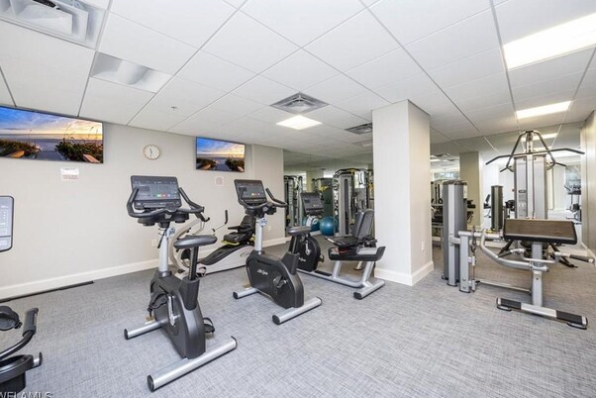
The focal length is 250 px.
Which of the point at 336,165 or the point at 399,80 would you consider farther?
the point at 336,165

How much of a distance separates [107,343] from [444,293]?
365cm

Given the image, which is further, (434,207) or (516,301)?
(434,207)

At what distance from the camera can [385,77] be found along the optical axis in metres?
2.77

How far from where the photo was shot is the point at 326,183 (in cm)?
930

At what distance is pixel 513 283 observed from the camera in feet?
11.3

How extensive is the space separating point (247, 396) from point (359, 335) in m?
1.10

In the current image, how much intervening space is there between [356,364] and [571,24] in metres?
3.13

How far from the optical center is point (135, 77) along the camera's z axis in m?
2.86

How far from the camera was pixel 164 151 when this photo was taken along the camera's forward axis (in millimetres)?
4853

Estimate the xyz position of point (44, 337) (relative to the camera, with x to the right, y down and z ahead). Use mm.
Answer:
(-2351, 1278, 2375)

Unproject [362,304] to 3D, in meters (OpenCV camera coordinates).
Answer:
(0.75, 1.21, 2.90)

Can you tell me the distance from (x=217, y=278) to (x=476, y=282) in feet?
12.2

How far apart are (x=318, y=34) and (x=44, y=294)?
4.65 meters

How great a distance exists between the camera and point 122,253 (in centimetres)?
438

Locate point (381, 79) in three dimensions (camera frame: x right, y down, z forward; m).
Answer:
(0.95, -1.35, 2.82)

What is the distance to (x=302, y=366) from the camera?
6.17 ft

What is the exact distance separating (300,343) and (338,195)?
500cm

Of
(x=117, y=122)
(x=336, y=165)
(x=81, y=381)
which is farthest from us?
(x=336, y=165)

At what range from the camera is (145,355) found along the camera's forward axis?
208cm

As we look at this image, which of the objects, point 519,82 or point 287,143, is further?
point 287,143

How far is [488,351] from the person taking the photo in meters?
1.99

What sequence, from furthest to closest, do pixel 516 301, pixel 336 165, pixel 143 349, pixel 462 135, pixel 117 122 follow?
pixel 336 165, pixel 462 135, pixel 117 122, pixel 516 301, pixel 143 349
